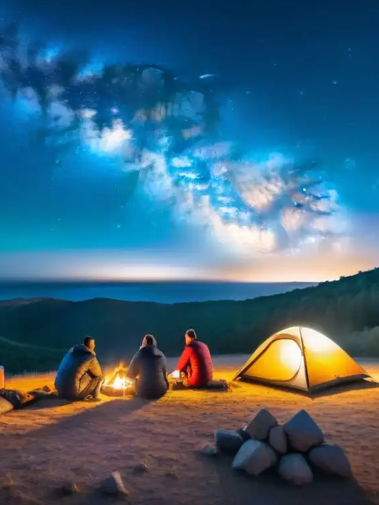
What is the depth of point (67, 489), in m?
5.086
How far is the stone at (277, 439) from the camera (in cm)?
578.9
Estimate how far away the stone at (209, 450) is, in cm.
631.6
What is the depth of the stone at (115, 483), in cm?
509.8
